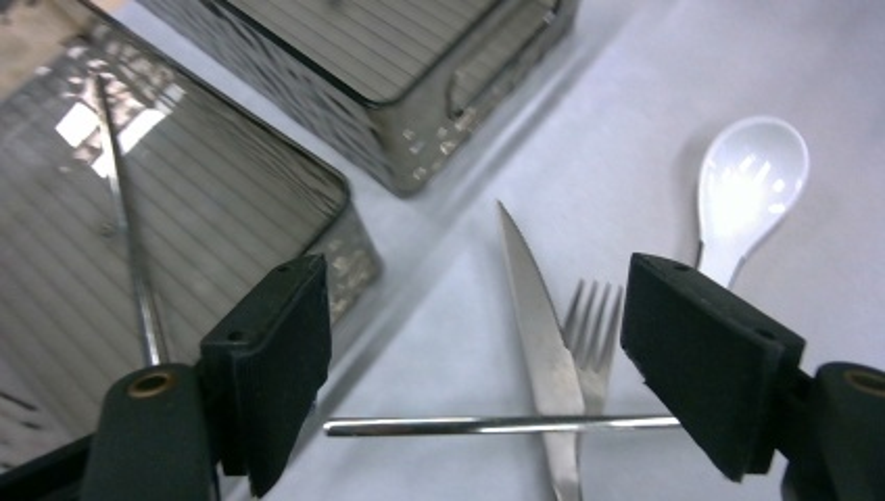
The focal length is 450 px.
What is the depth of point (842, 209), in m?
0.216
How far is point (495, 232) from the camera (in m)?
0.223
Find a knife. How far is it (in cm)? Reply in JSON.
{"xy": [558, 395], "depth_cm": 18.3}
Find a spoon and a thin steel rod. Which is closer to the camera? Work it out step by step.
Spoon: pixel (754, 170), depth ≈ 21.6 cm
Thin steel rod: pixel (117, 176), depth ≈ 24.5 cm
Comparison: 21.6 < 24.5
Answer: spoon
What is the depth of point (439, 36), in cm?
26.4
